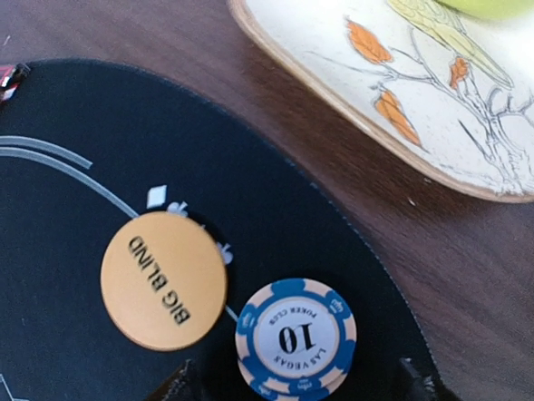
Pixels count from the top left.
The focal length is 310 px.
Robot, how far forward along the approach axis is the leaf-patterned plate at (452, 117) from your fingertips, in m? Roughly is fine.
around 0.05 m
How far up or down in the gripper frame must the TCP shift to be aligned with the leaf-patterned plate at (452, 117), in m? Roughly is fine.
up: 0.08 m
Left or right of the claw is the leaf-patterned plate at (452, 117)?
right
